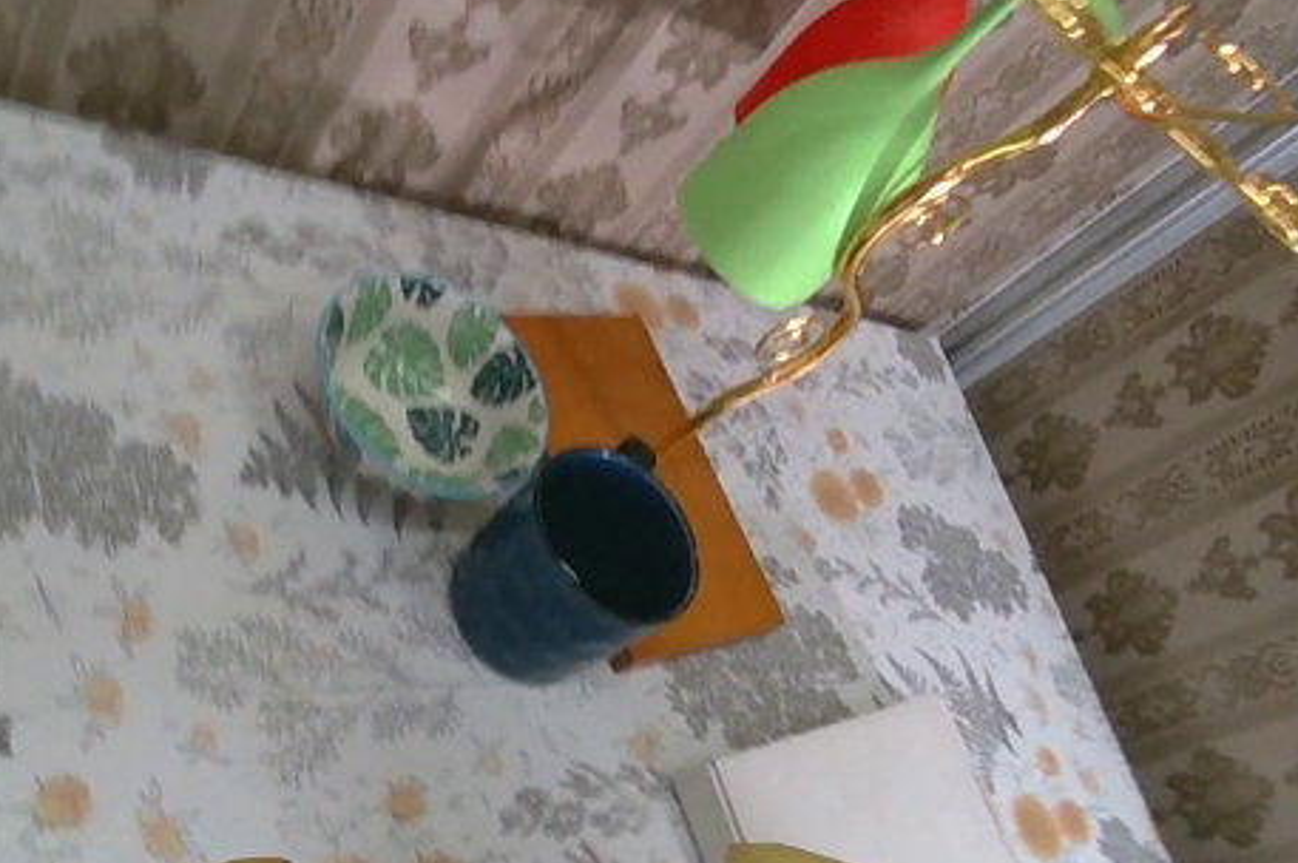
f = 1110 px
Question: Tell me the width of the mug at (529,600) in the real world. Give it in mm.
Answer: I'd put it at 83 millimeters.

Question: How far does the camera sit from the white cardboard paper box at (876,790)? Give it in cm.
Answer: Close to 57.6 centimeters.

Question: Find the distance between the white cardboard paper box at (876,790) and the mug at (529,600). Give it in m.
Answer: Best guess: 0.235 meters.

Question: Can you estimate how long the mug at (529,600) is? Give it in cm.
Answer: Maybe 11.7 centimeters.

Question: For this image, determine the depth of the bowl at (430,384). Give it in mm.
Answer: I'd say 572 millimeters.

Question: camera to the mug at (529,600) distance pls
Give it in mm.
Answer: Its depth is about 479 millimeters.

